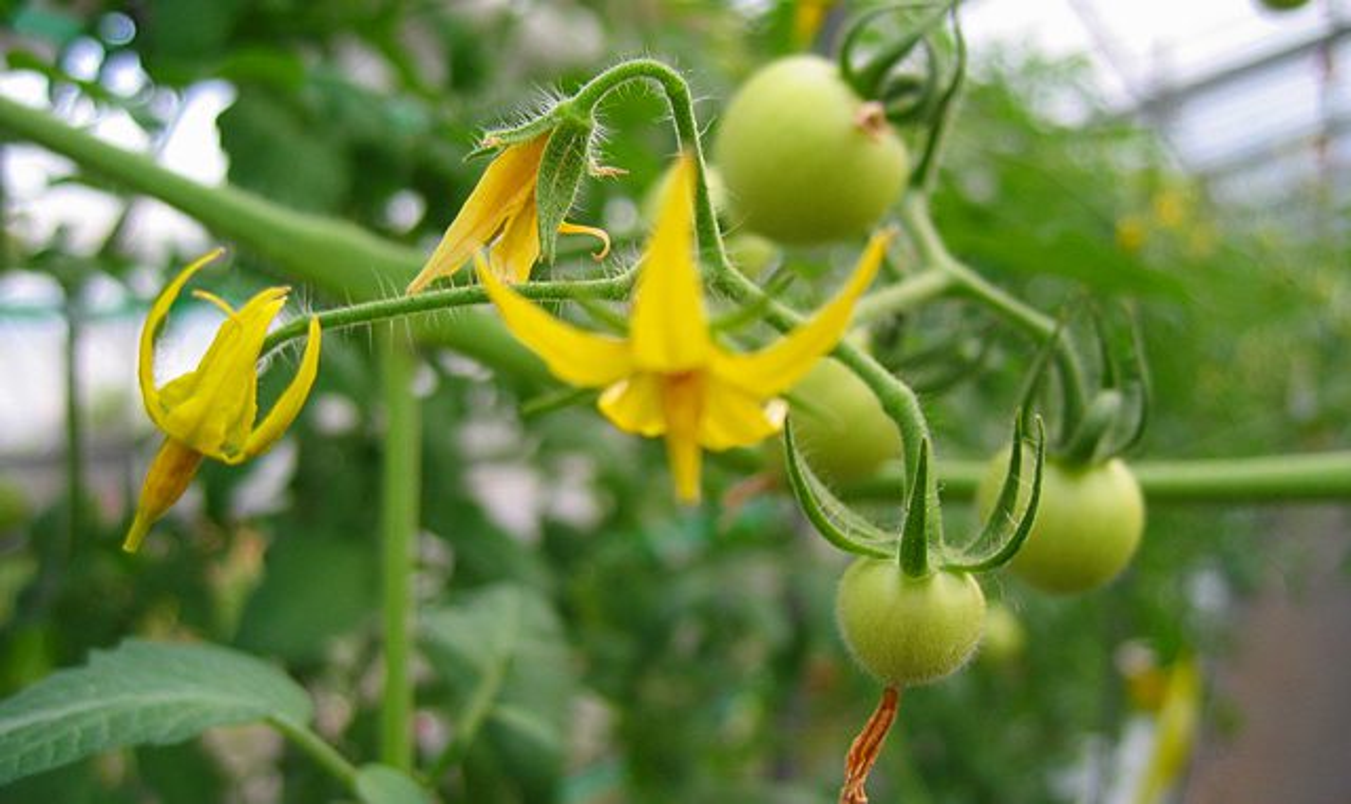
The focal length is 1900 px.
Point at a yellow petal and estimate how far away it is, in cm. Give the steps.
Position in the image: (672, 288)
Edge pixels: (666, 372), (682, 157)
Apparent size = √((682 − 666)² + (372 − 157)²) = 216 px
Real size ≈ 1.4 cm
Depth = focal length × real size / apparent size = 1900 × 1.4 / 216 = 12.3 cm
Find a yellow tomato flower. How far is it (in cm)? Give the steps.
Position in the image: (682, 351)
Edge pixels: (505, 321), (826, 351)
Apparent size = √((826 − 505)² + (351 − 321)²) = 322 px
Real size ≈ 2.2 cm
Depth = focal length × real size / apparent size = 1900 × 2.2 / 322 = 13.0 cm
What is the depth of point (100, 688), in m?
0.18
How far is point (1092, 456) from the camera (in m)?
0.19
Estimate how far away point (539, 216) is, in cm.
14.8
